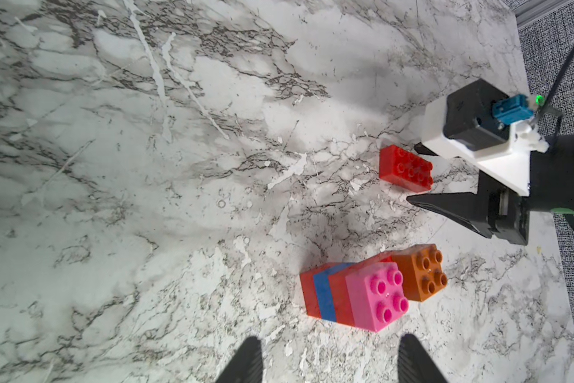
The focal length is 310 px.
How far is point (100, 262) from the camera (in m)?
0.17
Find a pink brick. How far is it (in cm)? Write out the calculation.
Location: (378, 301)
Edges: (350, 303), (402, 291)
Apparent size = √((402 - 350)² + (303 - 291)²) = 53 px
Actual size ≈ 3.5 cm
Distance from the camera = focal length × actual size / apparent size = 310 × 3.5 / 53 = 20.5 cm
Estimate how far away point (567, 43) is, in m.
0.66
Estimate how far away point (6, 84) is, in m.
0.16
